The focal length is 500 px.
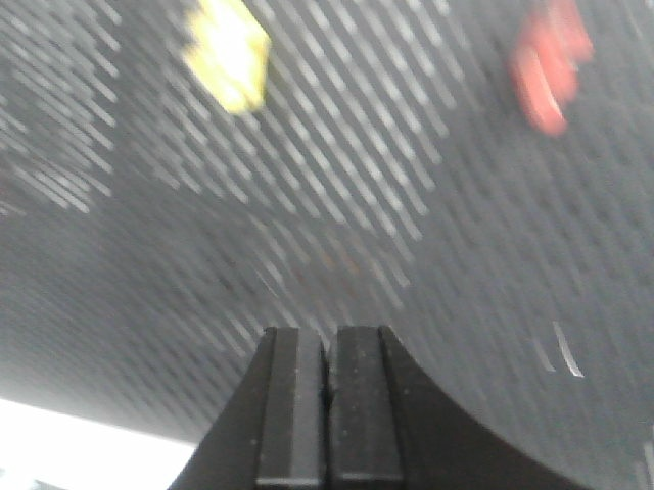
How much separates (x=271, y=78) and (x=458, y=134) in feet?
0.36

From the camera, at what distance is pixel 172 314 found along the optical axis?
34.9 centimetres

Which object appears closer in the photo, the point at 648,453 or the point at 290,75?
the point at 290,75

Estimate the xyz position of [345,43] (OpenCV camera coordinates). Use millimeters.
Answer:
(10, -100, 271)

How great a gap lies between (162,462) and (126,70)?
272mm

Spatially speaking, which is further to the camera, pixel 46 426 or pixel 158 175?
pixel 46 426

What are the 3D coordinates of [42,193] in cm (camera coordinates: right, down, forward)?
(-18.5, -2.4, 33.4)

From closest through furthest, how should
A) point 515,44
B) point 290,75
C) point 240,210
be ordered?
1. point 515,44
2. point 290,75
3. point 240,210

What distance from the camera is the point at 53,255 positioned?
34.9 centimetres

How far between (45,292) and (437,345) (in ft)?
0.90

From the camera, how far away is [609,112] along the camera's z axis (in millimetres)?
262

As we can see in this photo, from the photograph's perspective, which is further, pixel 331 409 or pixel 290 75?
pixel 290 75

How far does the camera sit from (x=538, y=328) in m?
0.31

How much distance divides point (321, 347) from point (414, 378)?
0.070 ft

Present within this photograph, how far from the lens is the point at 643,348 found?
0.31 metres

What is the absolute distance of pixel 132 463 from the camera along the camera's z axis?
0.37m

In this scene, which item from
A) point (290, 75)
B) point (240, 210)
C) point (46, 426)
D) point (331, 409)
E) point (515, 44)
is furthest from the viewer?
point (46, 426)

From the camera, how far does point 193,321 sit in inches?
13.71

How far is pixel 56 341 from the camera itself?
37.2 cm

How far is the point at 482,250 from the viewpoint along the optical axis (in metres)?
0.30

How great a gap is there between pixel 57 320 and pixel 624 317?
1.227ft

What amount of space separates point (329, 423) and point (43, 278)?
0.34 metres

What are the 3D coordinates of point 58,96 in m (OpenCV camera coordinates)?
(-0.161, -0.080, 0.308)
